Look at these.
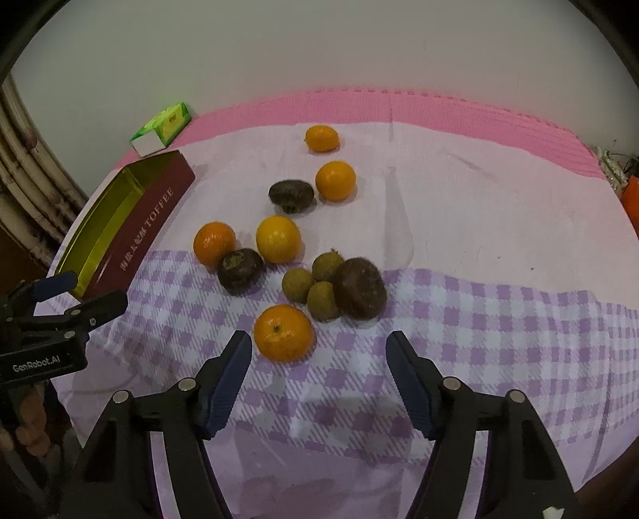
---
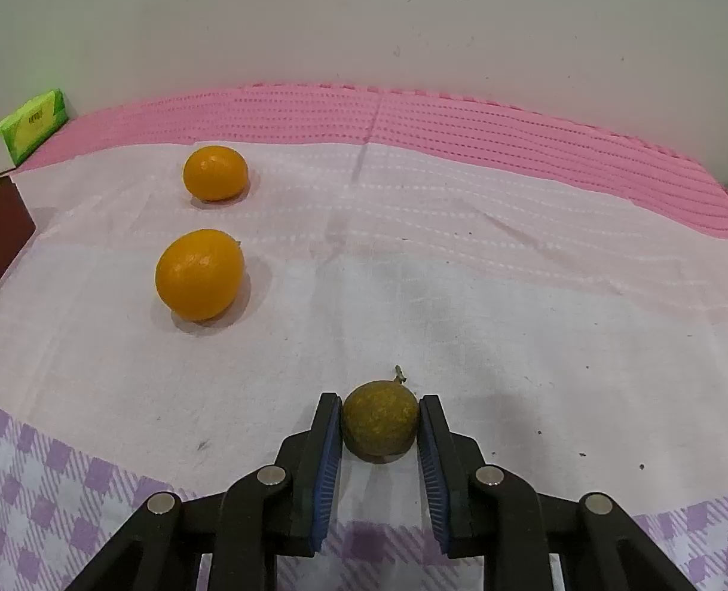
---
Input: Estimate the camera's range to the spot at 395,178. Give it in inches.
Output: 9.1
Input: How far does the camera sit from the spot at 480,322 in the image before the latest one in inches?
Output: 5.9
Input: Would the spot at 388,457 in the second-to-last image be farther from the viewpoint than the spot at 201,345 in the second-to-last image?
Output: No
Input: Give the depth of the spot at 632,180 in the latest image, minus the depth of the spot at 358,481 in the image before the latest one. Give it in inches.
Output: 6.5
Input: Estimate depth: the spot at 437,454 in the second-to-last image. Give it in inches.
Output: 1.8
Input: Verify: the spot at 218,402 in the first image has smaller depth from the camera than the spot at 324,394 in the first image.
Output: Yes
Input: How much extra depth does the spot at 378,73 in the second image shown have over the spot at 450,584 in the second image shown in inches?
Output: 10.2
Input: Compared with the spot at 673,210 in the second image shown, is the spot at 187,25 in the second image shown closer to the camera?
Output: No
